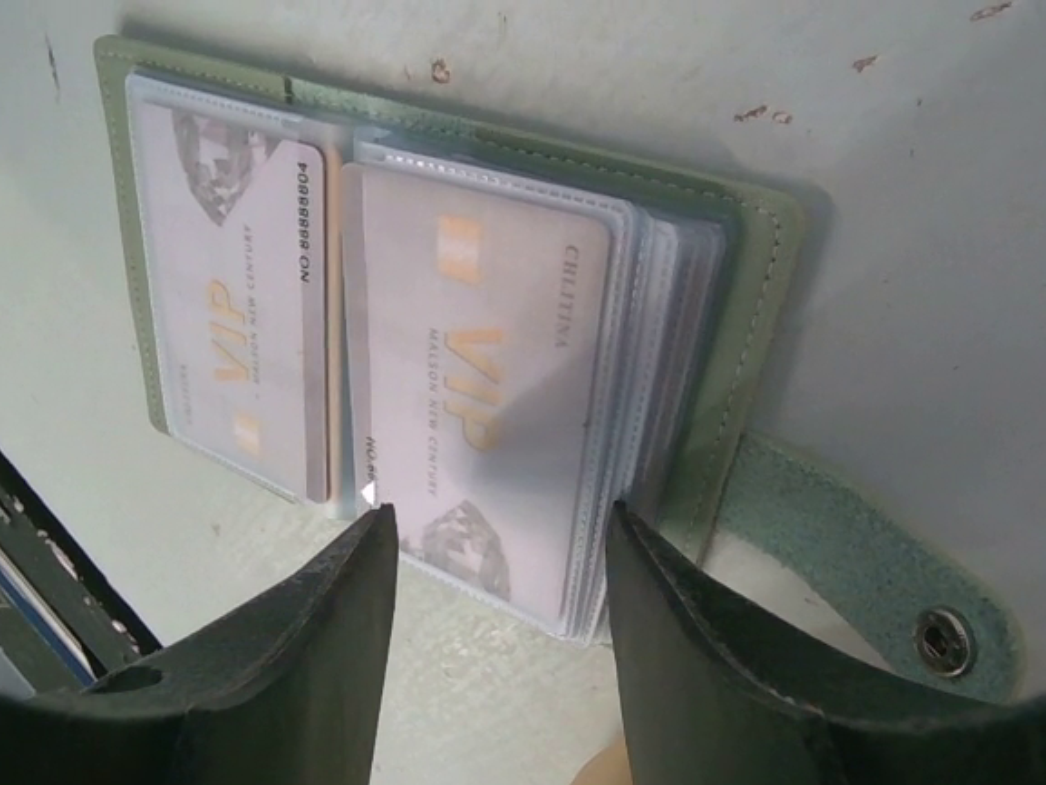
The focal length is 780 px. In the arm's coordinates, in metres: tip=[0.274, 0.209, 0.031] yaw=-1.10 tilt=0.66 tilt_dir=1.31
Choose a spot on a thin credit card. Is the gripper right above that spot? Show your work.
Thin credit card: at (477, 267)
Going straight down, the gripper lands at: (518, 506)
Offset right in the image ≈ -0.007 m
Offset up in the image ≈ 0.047 m
Image right, in the arm's axes = (cos(yaw), sin(yaw)) = (cos(-1.10), sin(-1.10)) = (0.454, -0.891)
Image up, in the arm's axes = (-sin(yaw), cos(yaw)) = (0.891, 0.454)
Move = offset right × image right + offset up × image up = -0.007 × (0.454, -0.891) + 0.047 × (0.891, 0.454) = (0.039, 0.028) m
New position = tip + move = (0.274, 0.209) + (0.039, 0.028) = (0.313, 0.237) m
Length of the move = √(0.039² + 0.028²) = 0.048 m
Lined up (within 0.02 m)? 0.048 ≥ 0.02, so no
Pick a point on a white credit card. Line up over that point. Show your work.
White credit card: at (227, 176)
Going straight down, the gripper lands at: (518, 506)
Offset right in the image ≈ -0.072 m
Offset up in the image ≈ 0.057 m
Image right, in the arm's axes = (cos(yaw), sin(yaw)) = (cos(-1.10), sin(-1.10)) = (0.454, -0.891)
Image up, in the arm's axes = (-sin(yaw), cos(yaw)) = (0.891, 0.454)
Move = offset right × image right + offset up × image up = -0.072 × (0.454, -0.891) + 0.057 × (0.891, 0.454) = (0.018, 0.090) m
New position = tip + move = (0.274, 0.209) + (0.018, 0.090) = (0.292, 0.299) m
Length of the move = √(0.018² + 0.090²) = 0.092 m
Lined up before moving (within 0.02 m)? 0.092 ≥ 0.02, so no
